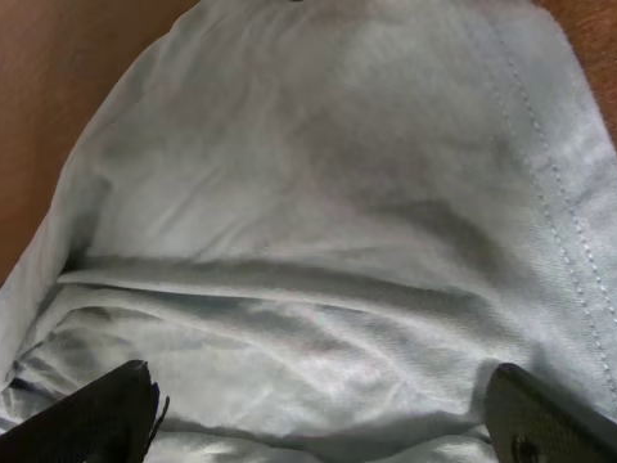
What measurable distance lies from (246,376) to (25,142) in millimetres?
210

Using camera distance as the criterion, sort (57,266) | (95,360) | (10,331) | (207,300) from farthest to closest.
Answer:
(10,331)
(95,360)
(57,266)
(207,300)

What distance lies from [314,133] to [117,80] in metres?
0.119

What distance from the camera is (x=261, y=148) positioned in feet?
0.563

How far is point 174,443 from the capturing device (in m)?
0.239

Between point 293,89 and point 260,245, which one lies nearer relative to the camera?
point 293,89

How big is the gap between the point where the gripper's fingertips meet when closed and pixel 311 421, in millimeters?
102

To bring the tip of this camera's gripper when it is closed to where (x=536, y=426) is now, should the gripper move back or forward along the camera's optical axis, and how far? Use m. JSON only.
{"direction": "back", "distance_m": 0.021}

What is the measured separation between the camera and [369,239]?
0.502 ft

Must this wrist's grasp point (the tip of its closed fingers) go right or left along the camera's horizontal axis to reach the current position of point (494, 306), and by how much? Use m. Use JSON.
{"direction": "right", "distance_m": 0.058}

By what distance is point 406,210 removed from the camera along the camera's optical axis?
0.143m

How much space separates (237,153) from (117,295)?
0.113m

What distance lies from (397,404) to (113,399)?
0.113 metres

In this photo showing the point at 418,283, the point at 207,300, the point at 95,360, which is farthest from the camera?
the point at 95,360

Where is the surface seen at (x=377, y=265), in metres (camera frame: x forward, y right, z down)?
(0.153, 0.025, 0.013)

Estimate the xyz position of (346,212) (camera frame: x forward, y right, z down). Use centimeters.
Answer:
(15.6, 1.4, -0.7)

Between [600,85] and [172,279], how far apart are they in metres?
0.187

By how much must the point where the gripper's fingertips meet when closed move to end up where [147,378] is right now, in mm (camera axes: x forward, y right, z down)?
(0, -39, -1)

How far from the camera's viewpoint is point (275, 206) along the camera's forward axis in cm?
17.3

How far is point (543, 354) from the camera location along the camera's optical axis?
12.7 cm

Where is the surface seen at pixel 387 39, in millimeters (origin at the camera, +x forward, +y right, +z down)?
(136, 26, -63)

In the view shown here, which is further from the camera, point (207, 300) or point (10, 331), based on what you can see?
point (10, 331)

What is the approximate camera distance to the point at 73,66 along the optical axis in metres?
0.229

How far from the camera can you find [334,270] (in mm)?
163

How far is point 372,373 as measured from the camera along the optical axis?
163 millimetres

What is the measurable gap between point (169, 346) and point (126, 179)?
0.092m
